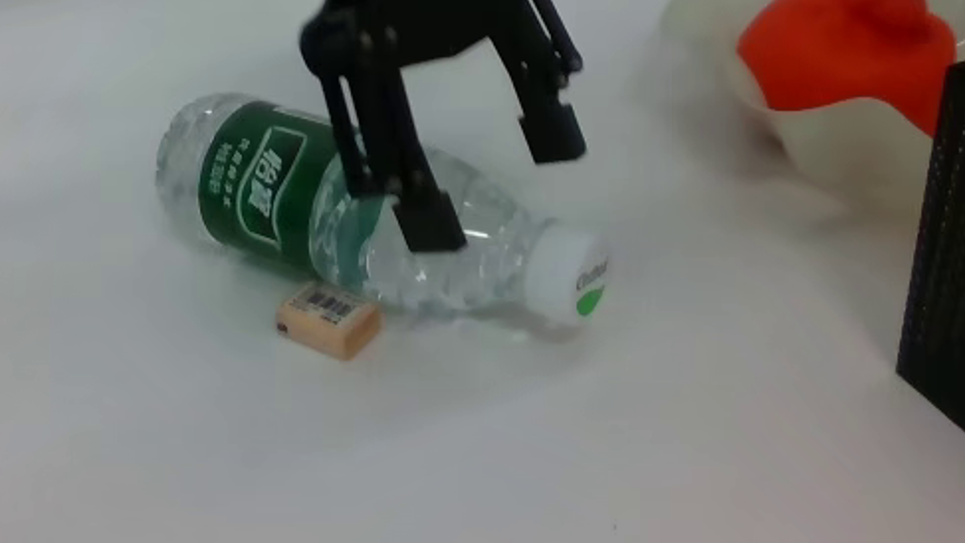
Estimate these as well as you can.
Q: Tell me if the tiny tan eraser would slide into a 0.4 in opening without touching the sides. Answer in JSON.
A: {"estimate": false}
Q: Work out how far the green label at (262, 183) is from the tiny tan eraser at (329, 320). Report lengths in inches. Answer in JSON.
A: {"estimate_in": 2.2}
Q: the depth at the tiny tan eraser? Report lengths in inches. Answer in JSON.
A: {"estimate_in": 16.5}
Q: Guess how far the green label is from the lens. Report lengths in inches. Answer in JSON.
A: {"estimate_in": 17.2}
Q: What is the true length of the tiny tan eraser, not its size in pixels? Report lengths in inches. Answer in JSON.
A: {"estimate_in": 1.3}
